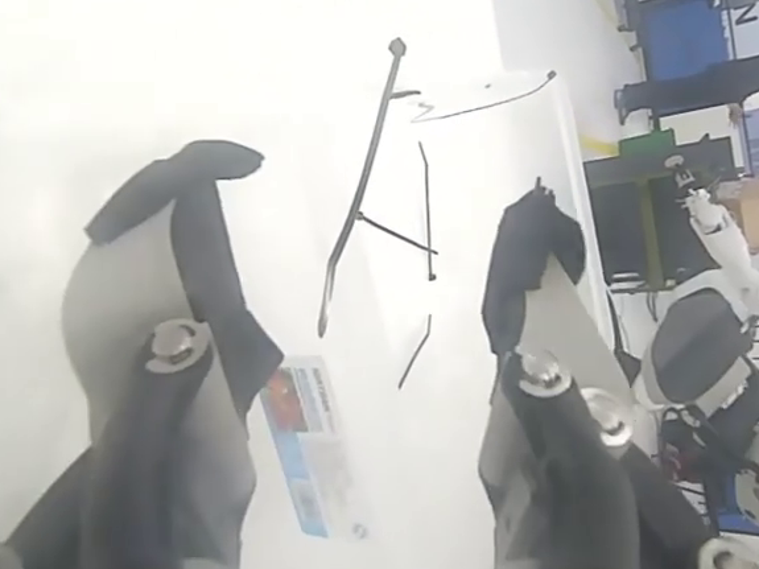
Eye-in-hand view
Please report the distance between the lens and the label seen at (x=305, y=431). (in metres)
0.180 meters

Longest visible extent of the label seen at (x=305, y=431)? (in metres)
0.058 meters

